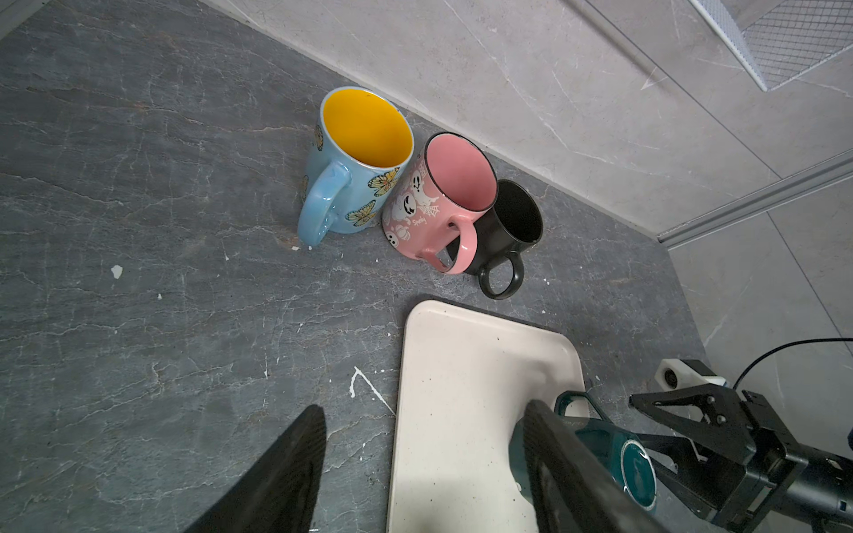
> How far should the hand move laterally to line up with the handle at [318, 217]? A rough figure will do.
Left by 0.08 metres
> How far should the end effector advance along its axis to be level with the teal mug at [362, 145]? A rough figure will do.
0.27 metres
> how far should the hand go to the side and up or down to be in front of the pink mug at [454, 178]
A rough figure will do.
Right by 0.04 metres, up by 0.01 metres
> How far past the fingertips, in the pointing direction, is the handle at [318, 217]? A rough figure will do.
0.16 metres
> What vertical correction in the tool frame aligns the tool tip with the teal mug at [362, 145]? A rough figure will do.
Up by 0.04 metres
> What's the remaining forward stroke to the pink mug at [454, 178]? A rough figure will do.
0.28 metres
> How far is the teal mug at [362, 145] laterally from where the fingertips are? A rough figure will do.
Left by 0.06 metres
